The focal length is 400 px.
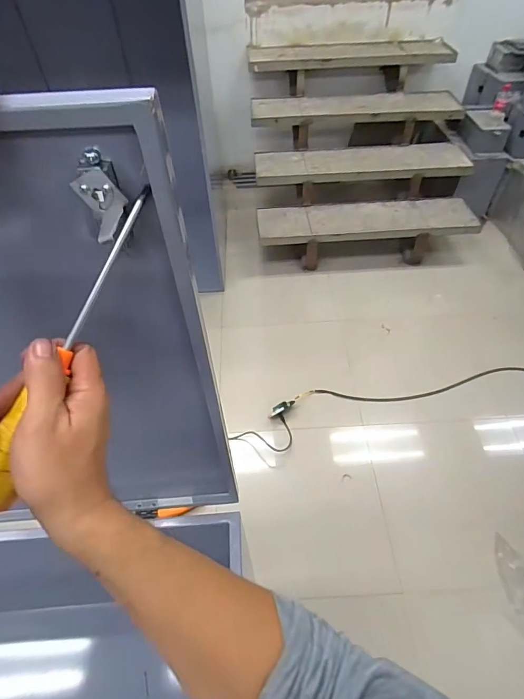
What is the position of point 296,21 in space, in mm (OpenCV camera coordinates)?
(185, -1789, 2165)

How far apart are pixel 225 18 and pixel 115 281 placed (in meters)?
2.41

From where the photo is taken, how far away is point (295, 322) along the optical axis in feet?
7.78

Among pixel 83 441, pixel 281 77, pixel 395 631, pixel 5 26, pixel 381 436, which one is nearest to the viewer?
pixel 83 441

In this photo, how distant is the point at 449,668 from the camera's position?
47.01 inches

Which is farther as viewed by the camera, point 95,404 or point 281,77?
point 281,77

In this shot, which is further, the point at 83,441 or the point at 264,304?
the point at 264,304

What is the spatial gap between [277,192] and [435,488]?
173.2 cm

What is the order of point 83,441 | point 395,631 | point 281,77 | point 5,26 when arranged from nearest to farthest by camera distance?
point 83,441 < point 395,631 < point 5,26 < point 281,77

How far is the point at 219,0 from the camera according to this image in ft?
6.59

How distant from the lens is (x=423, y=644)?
123.2cm

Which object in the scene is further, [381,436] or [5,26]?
[5,26]

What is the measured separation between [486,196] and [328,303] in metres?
1.06

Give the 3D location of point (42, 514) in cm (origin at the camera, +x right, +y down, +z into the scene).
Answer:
(-13.4, 10.1, 24.4)

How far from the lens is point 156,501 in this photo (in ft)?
2.33

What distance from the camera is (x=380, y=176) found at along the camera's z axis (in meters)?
2.19

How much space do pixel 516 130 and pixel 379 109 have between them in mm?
697

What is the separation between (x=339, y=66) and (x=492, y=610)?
8.212 ft

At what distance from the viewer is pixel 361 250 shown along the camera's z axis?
7.074 feet

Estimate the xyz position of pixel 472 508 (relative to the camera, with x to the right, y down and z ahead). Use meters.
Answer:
(0.720, 0.544, 1.360)

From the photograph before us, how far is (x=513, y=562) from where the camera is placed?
1.26m

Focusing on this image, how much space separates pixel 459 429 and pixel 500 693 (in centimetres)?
84.3

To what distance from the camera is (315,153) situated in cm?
218.7
